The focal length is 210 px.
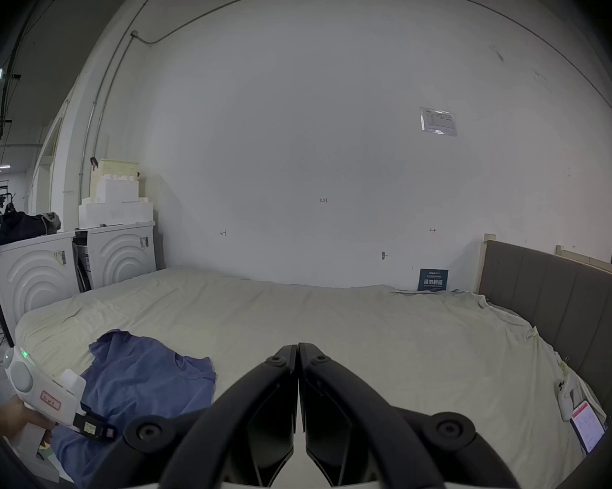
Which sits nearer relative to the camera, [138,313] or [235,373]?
[235,373]

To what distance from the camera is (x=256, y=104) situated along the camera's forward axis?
44.83 inches

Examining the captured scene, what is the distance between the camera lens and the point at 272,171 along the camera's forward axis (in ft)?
3.854

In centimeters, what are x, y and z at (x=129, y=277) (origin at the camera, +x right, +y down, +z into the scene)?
(-119.2, 20.9, 107.1)

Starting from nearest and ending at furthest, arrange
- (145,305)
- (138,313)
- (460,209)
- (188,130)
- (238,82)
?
(138,313)
(145,305)
(460,209)
(238,82)
(188,130)

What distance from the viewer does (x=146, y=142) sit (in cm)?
139.7

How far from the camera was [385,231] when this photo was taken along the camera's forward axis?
107.9 centimetres

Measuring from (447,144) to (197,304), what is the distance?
4.933ft

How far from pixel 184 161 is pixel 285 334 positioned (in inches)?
55.94

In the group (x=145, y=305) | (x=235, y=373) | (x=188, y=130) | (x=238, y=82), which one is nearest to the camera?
(x=235, y=373)

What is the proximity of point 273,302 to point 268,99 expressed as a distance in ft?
3.944

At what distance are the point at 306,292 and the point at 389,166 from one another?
0.791m

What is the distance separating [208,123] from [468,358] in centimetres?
183.4

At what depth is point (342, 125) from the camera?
1053mm

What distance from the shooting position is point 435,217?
1004 millimetres

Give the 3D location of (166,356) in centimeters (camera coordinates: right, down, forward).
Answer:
(-35.7, 28.4, 40.7)

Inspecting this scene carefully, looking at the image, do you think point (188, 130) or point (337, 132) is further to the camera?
point (188, 130)

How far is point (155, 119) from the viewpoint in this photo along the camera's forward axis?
4.411 feet

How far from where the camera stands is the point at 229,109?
1.183 meters

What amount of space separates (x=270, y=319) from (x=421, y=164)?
1.074 meters

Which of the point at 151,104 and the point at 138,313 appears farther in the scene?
the point at 151,104

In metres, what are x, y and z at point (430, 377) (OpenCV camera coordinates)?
(0.304, 0.316, 0.378)

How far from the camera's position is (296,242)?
119.1 cm
